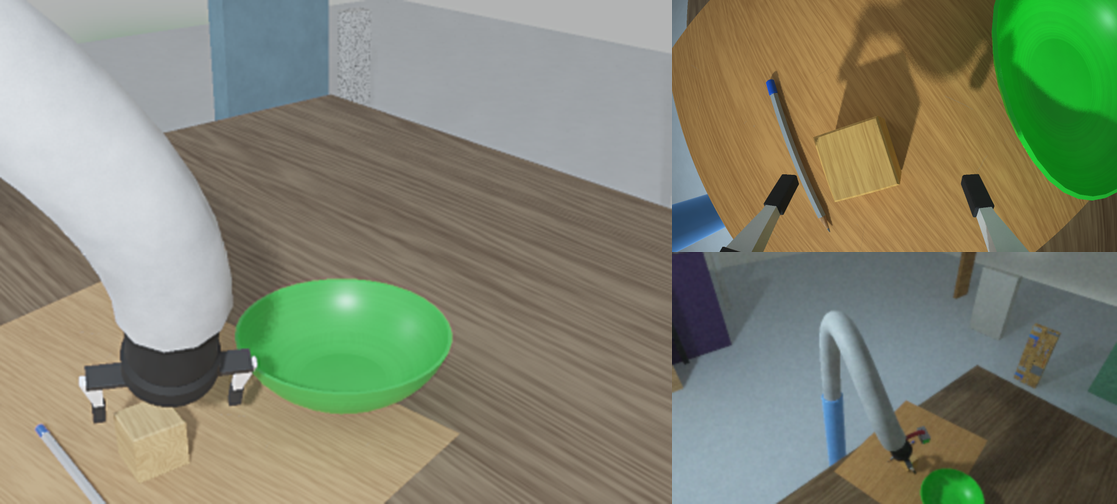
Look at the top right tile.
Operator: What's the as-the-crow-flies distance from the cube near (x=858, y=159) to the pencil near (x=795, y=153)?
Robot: 0.072m
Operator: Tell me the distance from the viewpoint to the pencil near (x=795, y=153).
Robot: 0.168m
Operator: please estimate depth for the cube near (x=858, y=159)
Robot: 0.128m
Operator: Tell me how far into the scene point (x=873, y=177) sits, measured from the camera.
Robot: 0.127m
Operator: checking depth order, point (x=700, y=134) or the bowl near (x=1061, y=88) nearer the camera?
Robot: the bowl near (x=1061, y=88)
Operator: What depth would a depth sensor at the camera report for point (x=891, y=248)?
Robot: 0.168m
